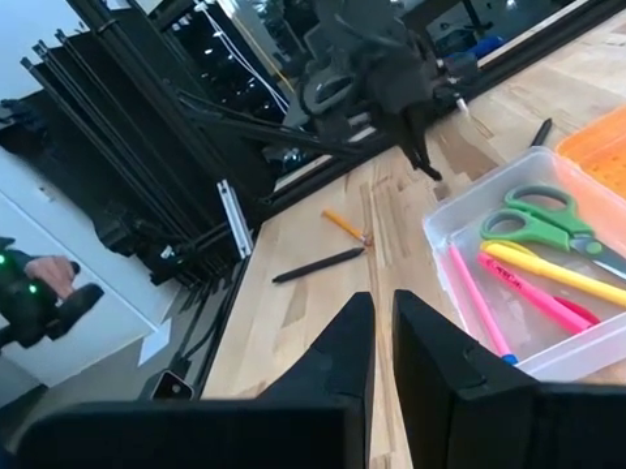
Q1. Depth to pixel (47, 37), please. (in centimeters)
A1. It's 279.9 cm away.

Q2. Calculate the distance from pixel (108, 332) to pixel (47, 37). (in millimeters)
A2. Estimated: 2094 mm.

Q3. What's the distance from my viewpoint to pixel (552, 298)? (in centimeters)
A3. Estimated at 27.4 cm.

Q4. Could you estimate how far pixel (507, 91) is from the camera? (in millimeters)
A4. Looks like 620 mm.

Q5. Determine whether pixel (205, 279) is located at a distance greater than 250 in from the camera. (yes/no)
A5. no

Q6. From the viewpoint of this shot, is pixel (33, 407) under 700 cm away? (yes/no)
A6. yes

